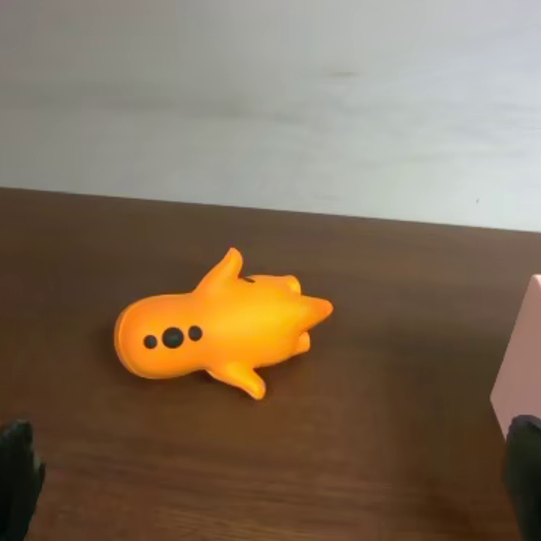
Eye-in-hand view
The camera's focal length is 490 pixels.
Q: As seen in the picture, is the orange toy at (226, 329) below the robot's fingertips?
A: no
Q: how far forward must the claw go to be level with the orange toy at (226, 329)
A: 20.2 centimeters
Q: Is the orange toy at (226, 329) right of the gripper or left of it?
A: left
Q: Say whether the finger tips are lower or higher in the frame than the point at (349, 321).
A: lower
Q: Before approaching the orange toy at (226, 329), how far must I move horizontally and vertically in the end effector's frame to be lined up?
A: 3.3 centimeters left and 10.4 centimeters down
